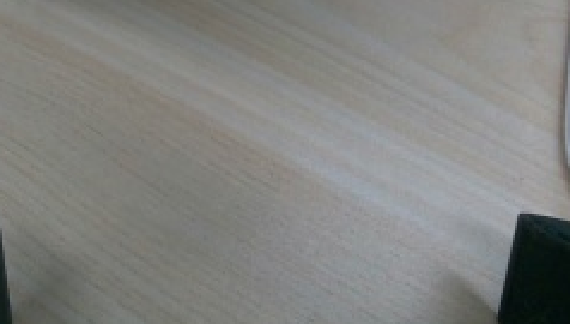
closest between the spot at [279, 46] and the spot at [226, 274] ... the spot at [226, 274]
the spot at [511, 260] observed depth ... 8.7 centimeters
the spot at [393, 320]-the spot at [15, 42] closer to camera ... the spot at [393, 320]
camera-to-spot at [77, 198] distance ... 10.4 centimeters
